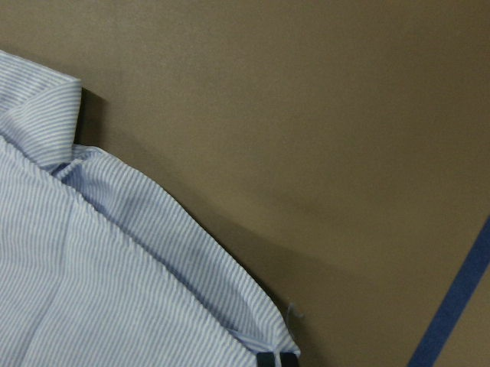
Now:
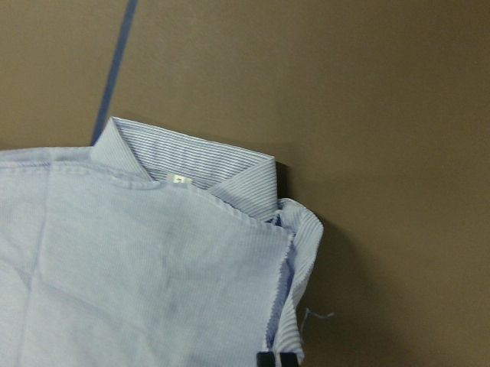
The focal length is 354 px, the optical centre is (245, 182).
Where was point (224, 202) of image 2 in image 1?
[6, 136]
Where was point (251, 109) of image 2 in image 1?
[71, 19]
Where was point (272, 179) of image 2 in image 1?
[69, 108]
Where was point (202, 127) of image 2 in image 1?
[7, 36]
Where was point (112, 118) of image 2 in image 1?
out of view
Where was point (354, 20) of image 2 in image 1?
out of view
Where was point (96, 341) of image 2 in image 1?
out of view
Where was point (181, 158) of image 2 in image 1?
out of view
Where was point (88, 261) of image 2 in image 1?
out of view
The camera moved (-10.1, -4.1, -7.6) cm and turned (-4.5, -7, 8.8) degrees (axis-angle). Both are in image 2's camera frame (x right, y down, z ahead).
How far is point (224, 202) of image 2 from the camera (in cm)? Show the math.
Same point in image 1: (6, 136)
Lens distortion: small
Without the rotation = (6, 136) rotated by (4.5, 7, -8.8) degrees = (57, 144)
Parallax in x = 57 - 224 = -167 px
Pixels from centre = 57 - 245 = -188 px
Depth = (focal length * move right - pixels from centre * move ahead) / parallax = (354 * (-10.1) - (-188) * (-7.6)) / (-167) = (-3575.4 - 1428.8) / (-167) = -5004.2 / (-167) = 30.0 cm
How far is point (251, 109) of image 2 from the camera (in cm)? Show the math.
Same point in image 1: (71, 19)
Lens distortion: small
Without the rotation = (71, 19) rotated by (4.5, 7, -8.8) degrees = (93, 20)
Parallax in x = 93 - 251 = -158 px
Pixels from centre = 93 - 245 = -152 px
Depth = (focal length * move right - pixels from centre * move ahead) / parallax = (354 * (-10.1) - (-152) * (-7.6)) / (-158) = (-3575.4 - 1155.2) / (-158) = -4730.6 / (-158) = 29.9 cm
